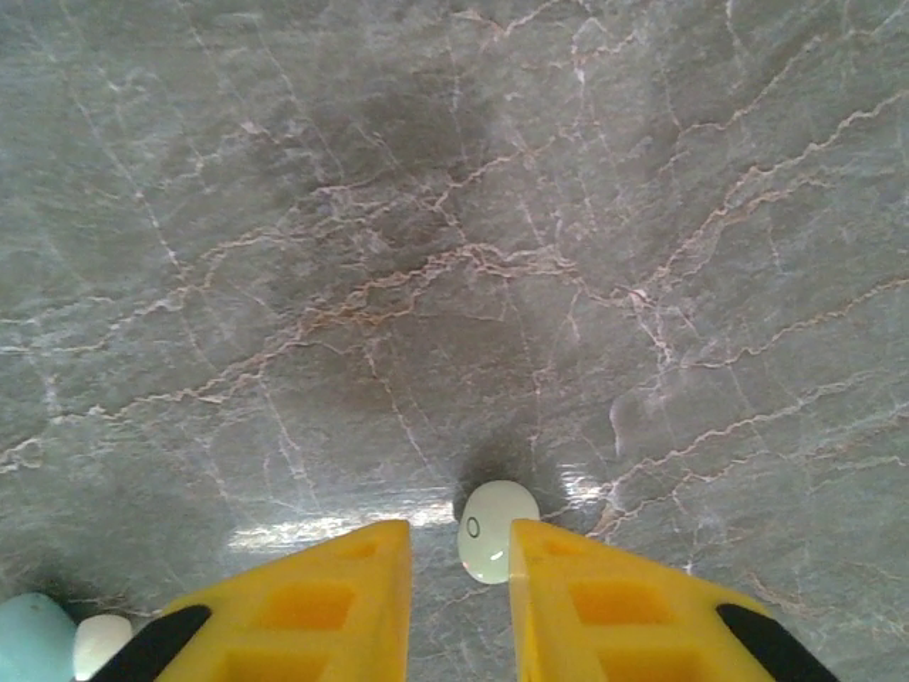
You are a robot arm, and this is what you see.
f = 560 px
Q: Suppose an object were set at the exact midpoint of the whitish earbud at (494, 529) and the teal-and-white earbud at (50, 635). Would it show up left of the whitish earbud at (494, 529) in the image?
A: yes
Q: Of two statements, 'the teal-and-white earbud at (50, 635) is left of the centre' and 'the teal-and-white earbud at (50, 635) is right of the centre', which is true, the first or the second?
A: the first
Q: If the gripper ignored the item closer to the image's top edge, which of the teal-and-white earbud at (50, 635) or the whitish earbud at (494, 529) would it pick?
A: the teal-and-white earbud
